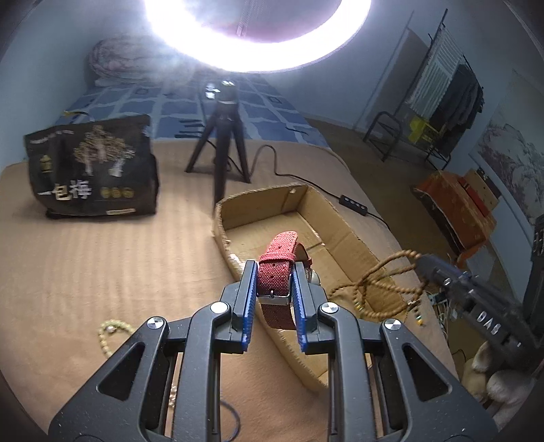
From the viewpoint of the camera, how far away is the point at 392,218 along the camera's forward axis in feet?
3.656

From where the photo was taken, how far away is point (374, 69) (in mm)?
1424

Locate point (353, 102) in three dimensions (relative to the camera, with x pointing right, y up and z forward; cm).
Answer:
(78.1, 108.4, 171.2)

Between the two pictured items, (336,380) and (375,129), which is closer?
(336,380)

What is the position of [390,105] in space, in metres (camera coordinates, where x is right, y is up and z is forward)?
(1.283, 1.188, 1.802)

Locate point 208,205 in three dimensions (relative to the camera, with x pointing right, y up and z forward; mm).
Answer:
(-106, 15, 334)

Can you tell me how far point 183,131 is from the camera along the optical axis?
1.575 feet

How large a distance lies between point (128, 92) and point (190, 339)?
0.918 m

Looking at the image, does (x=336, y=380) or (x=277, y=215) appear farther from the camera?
(x=277, y=215)

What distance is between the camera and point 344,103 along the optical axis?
170.1 cm

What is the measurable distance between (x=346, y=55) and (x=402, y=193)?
1.228 metres

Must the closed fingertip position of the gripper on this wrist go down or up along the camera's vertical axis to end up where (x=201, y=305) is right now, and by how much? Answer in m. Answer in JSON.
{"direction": "down", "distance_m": 0.075}

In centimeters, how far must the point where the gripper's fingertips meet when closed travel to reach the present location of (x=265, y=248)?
17.2

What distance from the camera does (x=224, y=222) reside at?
0.946 feet

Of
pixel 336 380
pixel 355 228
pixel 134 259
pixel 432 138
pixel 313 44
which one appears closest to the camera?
pixel 336 380

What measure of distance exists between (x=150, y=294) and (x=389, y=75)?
2.348 meters

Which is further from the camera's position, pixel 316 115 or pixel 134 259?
pixel 316 115

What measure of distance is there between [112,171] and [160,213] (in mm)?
103

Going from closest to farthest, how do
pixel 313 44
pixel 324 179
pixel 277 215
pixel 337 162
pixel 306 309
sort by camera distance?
pixel 306 309 → pixel 313 44 → pixel 277 215 → pixel 324 179 → pixel 337 162

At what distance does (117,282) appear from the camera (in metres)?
0.202

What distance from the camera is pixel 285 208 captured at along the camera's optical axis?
354 millimetres

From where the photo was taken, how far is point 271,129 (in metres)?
0.613

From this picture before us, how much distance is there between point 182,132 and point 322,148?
406 mm

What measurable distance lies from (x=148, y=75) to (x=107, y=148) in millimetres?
802

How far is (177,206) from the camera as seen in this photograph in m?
0.313

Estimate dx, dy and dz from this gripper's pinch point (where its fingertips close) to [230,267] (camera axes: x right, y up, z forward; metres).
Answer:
(-0.056, -0.035, 0.137)

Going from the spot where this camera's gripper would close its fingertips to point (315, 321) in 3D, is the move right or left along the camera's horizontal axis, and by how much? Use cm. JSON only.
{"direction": "right", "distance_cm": 1.7}
